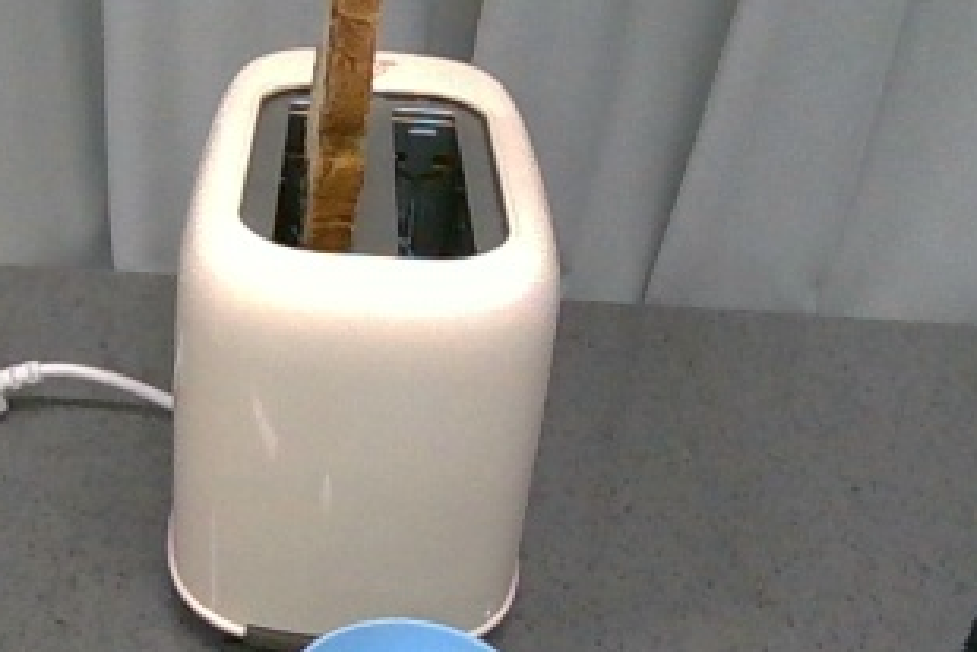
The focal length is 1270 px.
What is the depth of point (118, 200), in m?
0.709
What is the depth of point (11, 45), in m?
0.669
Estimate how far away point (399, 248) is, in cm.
41.7
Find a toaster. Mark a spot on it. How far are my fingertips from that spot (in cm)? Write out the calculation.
Where the fingertips would meet: at (439, 621), depth ≈ 10.2 cm
Toaster: at (362, 378), depth ≈ 40.5 cm
Ahead = object depth - fingertip depth = 40.5 - 10.2 = 30.3 cm
Right of the fingertips ≈ 0.6 cm
Down from the fingertips ≈ -2.3 cm
Distance = sqrt(ahead^2 + right^2 + down^2) = sqrt(30.3^2 + 0.6^2 + (-2.3)^2) = 30.4 cm
